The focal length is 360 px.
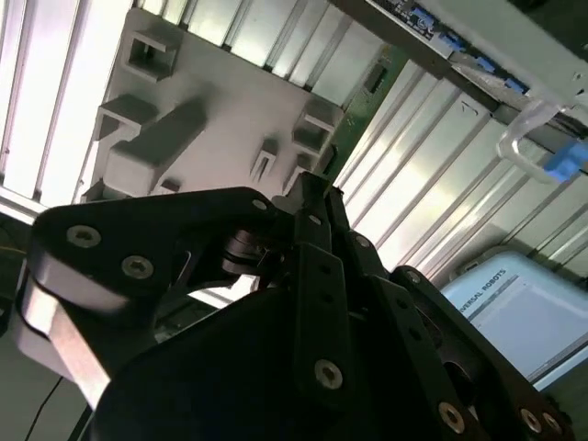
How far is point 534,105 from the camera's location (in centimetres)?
20.0

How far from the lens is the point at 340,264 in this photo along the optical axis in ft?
0.322

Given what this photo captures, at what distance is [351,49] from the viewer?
1.033 feet

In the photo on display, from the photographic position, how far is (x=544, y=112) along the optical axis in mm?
195

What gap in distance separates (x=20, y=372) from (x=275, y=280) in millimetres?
1859

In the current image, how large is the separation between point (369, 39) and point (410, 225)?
0.196 meters

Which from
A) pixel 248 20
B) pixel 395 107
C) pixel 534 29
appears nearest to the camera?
pixel 534 29

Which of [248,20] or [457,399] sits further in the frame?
[248,20]

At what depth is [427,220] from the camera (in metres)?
0.399

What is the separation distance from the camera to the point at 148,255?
0.247 feet

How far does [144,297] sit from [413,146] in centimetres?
33.7

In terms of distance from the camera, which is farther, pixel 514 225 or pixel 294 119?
pixel 514 225

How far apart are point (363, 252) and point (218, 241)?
0.049 metres

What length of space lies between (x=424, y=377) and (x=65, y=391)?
1.912 meters

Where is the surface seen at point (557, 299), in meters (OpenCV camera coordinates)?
(0.303, 0.093, 0.412)

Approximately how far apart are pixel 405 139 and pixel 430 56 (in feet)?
0.257

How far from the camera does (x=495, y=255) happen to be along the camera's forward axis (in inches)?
15.12

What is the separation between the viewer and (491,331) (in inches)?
17.08

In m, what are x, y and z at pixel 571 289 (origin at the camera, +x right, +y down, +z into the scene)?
(0.315, 0.081, 0.406)

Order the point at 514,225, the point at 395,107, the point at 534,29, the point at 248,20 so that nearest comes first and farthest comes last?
the point at 534,29 < the point at 248,20 < the point at 395,107 < the point at 514,225

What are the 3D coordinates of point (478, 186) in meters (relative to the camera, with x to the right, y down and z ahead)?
(0.193, -0.034, 0.377)

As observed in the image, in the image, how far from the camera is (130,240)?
0.252 ft

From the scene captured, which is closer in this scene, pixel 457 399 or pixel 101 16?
pixel 457 399
